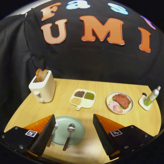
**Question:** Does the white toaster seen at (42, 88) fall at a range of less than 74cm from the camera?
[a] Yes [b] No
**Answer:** a

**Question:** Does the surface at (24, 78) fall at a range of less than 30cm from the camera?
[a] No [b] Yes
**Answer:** a

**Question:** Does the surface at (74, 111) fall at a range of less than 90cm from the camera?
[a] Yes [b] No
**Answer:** a

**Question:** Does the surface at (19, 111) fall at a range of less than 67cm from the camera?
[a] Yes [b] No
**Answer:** a

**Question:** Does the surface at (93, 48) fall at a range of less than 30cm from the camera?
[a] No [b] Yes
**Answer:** a

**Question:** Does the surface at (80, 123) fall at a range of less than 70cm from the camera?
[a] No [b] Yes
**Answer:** b

